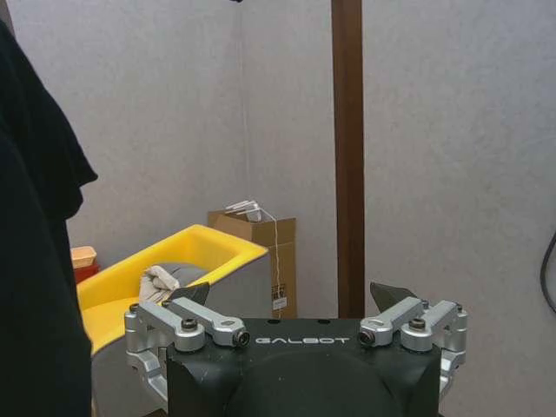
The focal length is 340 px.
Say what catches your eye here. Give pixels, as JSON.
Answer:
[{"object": "cardboard box", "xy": [286, 261]}, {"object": "garment", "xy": [36, 260]}, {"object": "yellow bin", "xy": [205, 247]}]

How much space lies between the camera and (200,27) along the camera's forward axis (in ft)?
4.932

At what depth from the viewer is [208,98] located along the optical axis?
155.8 cm
